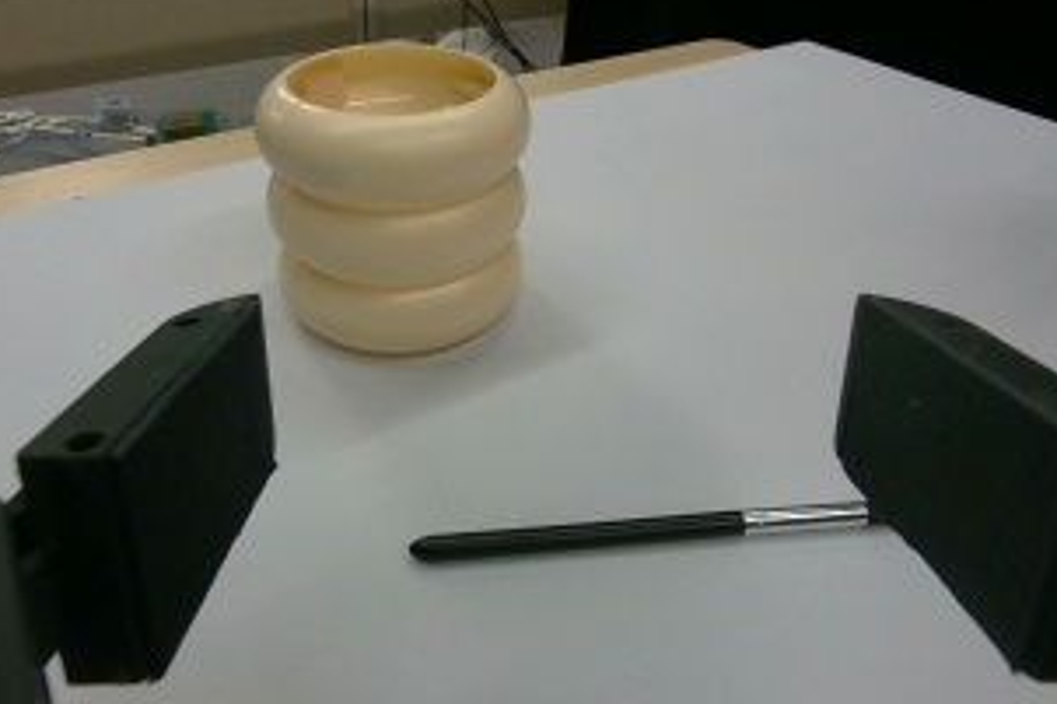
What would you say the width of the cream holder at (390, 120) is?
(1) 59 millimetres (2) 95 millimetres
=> 2
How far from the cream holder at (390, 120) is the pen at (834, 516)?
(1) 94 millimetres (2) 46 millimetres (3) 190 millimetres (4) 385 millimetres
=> 3
